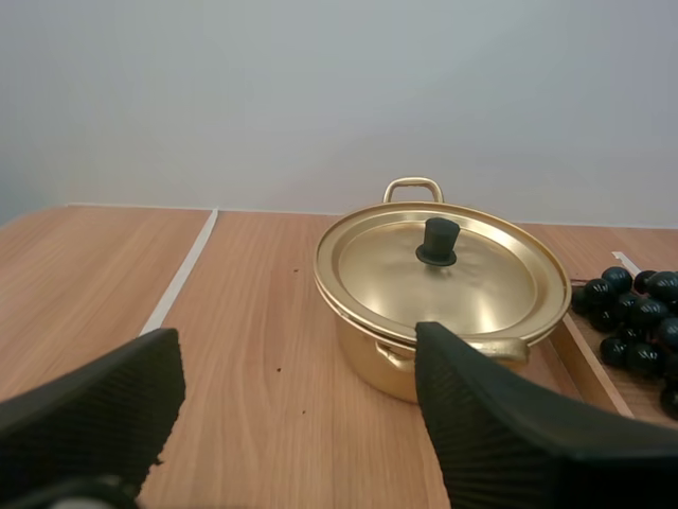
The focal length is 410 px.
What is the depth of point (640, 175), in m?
0.465
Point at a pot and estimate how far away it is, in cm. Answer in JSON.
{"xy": [400, 264], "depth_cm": 27.7}
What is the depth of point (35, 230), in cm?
44.1
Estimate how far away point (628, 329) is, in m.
0.303
